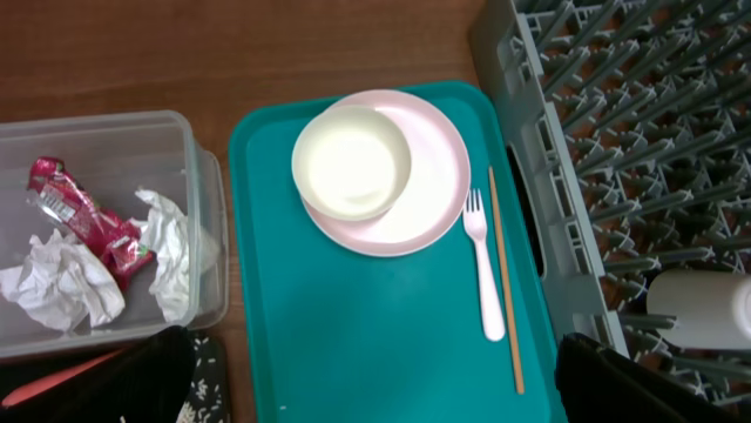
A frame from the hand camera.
Moving the red wrapper which way, right or left, would make it more off-centre in the picture?
left
If you cut the photo in half but wanted to keep the red wrapper, which half would you keep, right or left?
left
